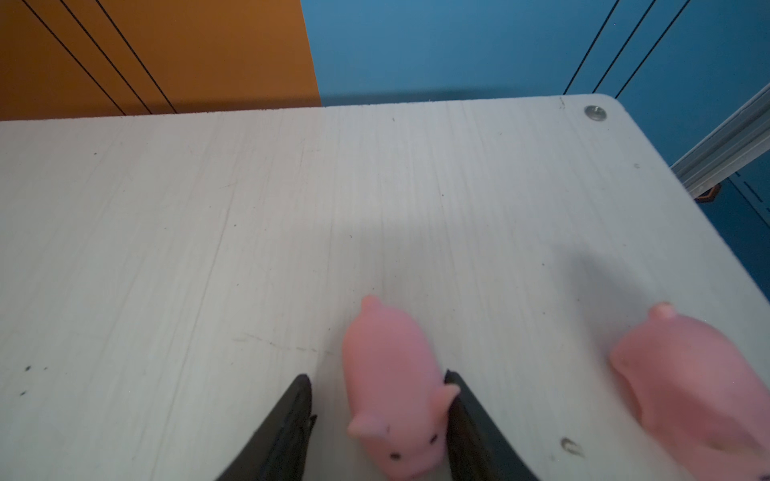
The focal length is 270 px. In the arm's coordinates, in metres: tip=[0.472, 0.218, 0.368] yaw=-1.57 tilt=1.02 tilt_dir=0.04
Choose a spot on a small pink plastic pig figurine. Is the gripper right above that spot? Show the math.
Small pink plastic pig figurine: pixel (399, 395)
Spot straight below the gripper: (373, 387)
Gap right in the picture ~ 0.009 m
Gap up in the picture ~ -0.003 m
Picture right, in the arm's axes = (cos(yaw), sin(yaw)) = (cos(-1.57), sin(-1.57)) = (0.001, -1.000)
Picture up, in the arm's axes = (-sin(yaw), cos(yaw)) = (1.000, 0.001)
Move = gap right * picture right + gap up * picture up = 0.009 * (0.001, -1.000) + (-0.003) * (1.000, 0.001) = (-0.003, -0.009) m
New position = tip + move = (0.472, 0.218) + (-0.003, -0.009) = (0.469, 0.209) m
Length of the move = sqrt((-0.003)**2 + (-0.009)**2) = 0.009 m
Lined up (within 0.02 m)? 0.009 < 0.02, so yes
